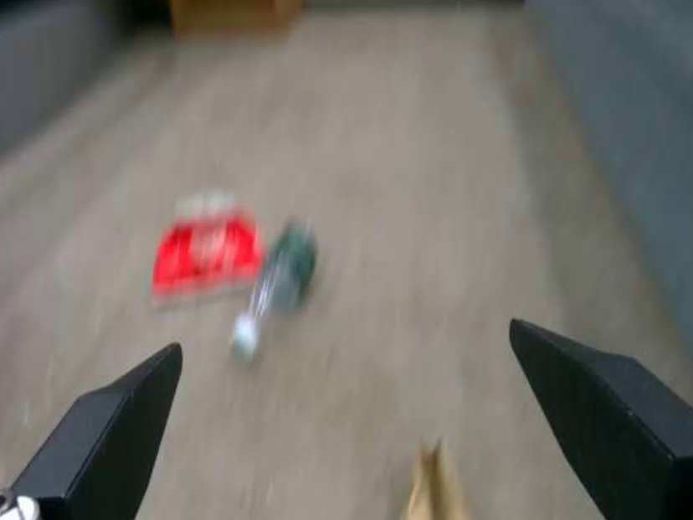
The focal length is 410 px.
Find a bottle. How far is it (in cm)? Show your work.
Location: (285, 277)
Endpoints: (256, 284), (298, 304)
Size in pixels = sqrt((298 - 256)**2 + (304 - 284)**2) = 47 px
Physical size ~ 5.8 cm
Depth = focal length * physical size / size in pixels = 410 * 5.8 / 47 = 50.6 cm
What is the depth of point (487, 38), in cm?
121.7
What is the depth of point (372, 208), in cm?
69.7
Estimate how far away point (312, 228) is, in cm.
67.5
